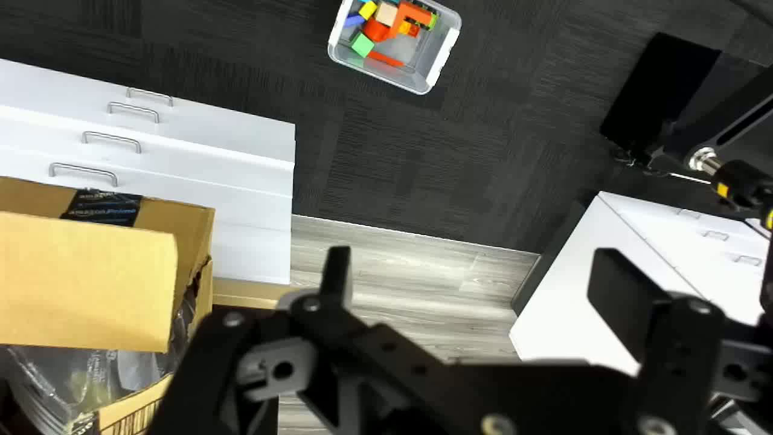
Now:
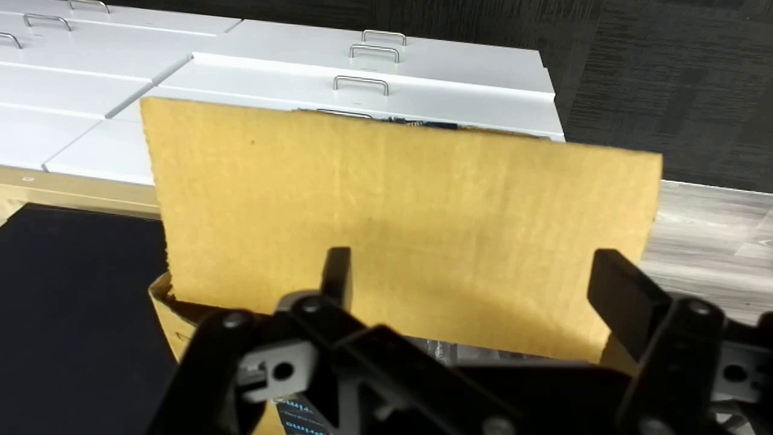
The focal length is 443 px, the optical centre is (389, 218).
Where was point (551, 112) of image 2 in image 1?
[288, 176]
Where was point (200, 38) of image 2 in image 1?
out of view
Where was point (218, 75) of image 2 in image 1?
out of view
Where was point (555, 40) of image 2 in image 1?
[313, 116]
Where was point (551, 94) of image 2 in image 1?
[290, 162]
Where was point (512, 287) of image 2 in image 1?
[103, 308]
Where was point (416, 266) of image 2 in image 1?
[35, 298]
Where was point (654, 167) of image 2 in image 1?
[169, 241]
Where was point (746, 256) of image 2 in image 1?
[466, 291]
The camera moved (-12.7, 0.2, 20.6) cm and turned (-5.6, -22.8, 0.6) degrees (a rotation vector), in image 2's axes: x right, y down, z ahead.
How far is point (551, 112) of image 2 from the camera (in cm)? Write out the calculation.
Match in image 1: (288, 176)
Lens distortion: small
Corrected for the turn = (288, 176) rotated by (5.6, 22.8, -0.6) degrees = (466, 132)
Shift in x = 466 - 551 = -85 px
Pixels from centre = 466 - 389 = 77 px
Depth = (focal length * move right - pixels from centre * move ahead) / shift = (443 * (-12.7) - 77 * 20.6) / (-85) = (-5626.1 - 1586.2) / (-85) = -7212.3 / (-85) = 84.9 cm
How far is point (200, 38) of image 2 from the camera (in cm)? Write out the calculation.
Match in image 1: out of view, so can't triangulate
Depth ~ 103.8 cm
